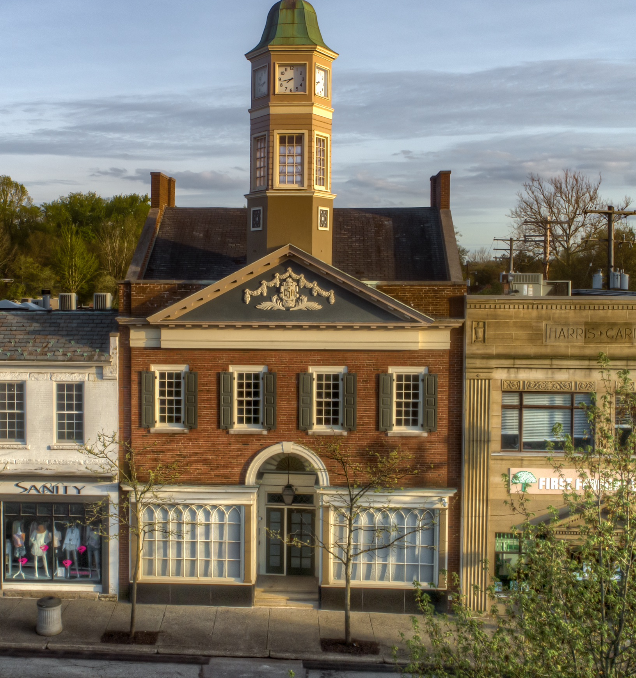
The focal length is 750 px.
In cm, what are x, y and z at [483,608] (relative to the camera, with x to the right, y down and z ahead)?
(496, 809, 2274)

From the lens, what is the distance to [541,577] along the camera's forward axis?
10.8m

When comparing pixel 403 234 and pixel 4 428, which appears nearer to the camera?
pixel 4 428

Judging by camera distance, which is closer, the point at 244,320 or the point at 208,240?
the point at 244,320

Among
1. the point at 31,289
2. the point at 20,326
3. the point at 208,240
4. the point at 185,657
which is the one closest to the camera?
the point at 185,657

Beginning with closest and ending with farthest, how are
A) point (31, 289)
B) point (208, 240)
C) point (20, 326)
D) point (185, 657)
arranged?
point (185, 657) < point (20, 326) < point (208, 240) < point (31, 289)

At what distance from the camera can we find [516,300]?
22.2 metres

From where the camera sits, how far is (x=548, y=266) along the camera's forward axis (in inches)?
2253

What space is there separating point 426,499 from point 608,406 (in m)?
6.39

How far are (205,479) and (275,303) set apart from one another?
577cm

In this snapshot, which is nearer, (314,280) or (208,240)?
(314,280)

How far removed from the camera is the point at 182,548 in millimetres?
23023

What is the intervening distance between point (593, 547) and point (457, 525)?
11418mm

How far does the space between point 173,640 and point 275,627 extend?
2.90 metres

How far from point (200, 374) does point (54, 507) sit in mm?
6137

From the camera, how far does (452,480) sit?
2272 centimetres

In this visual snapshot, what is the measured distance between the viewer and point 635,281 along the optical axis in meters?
50.9

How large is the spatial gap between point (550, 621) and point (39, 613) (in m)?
15.5

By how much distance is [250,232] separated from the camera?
24.7m

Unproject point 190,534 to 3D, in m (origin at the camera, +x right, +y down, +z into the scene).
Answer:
(-3.89, 5.96, 22.95)

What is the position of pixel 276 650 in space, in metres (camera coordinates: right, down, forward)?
(-1.11, 8.35, 20.31)

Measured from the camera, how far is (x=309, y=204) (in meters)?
23.9

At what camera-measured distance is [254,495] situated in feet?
75.1
